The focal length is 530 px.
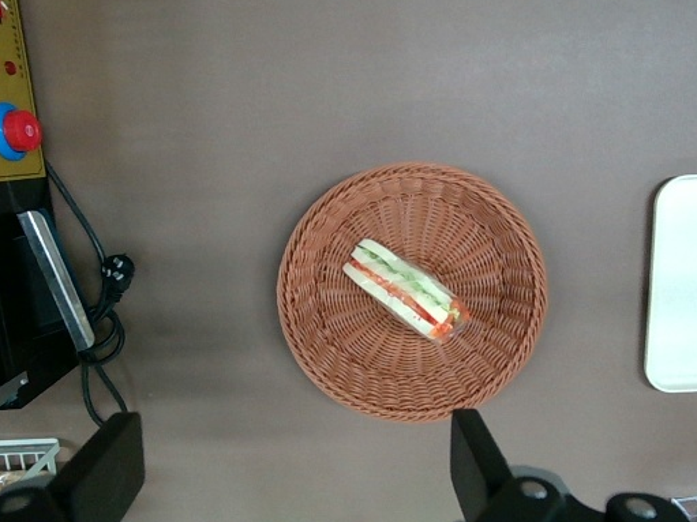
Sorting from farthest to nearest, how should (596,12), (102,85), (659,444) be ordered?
(659,444) > (102,85) > (596,12)

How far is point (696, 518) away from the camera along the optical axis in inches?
26.66

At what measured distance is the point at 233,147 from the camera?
0.602 metres

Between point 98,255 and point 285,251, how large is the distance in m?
0.233

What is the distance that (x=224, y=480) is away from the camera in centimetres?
69.9

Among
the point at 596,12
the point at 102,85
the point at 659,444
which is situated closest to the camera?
the point at 596,12

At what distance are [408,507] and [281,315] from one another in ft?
1.061

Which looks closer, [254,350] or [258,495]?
[254,350]

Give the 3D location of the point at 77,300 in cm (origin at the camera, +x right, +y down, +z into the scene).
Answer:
(-28.1, 4.0, 55.5)

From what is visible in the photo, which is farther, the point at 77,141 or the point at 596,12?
the point at 77,141

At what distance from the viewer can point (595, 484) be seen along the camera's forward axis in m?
0.681

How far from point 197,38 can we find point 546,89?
391 mm

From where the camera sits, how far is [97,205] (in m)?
0.623

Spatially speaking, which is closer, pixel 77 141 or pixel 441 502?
pixel 77 141

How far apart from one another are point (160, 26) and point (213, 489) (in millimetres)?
571

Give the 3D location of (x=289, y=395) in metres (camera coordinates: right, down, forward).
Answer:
(-0.073, 0.168, 0.668)

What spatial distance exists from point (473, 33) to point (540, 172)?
0.564ft

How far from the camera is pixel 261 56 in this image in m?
0.579

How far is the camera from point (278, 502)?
2.307 feet

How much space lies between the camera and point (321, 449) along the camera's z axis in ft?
2.243

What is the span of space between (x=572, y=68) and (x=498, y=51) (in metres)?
0.085

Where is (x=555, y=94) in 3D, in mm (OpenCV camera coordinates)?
(231, -186, 575)

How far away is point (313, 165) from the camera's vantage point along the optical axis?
1.978 ft
